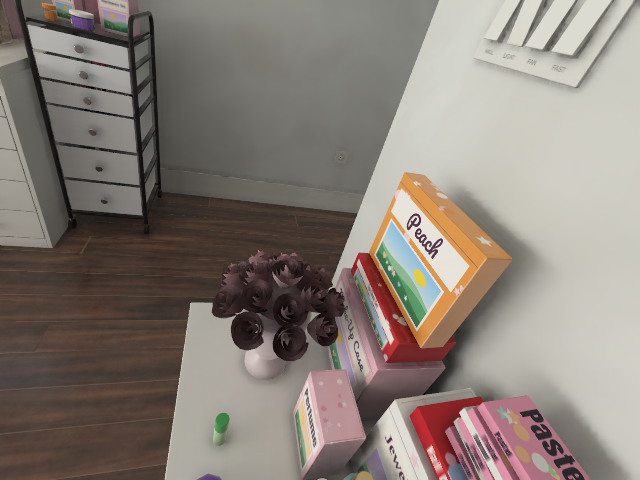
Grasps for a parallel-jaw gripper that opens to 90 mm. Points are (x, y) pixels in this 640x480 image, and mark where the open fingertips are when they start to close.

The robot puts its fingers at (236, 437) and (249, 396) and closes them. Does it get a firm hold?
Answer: No

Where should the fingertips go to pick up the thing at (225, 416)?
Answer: [[207, 428], [234, 431]]

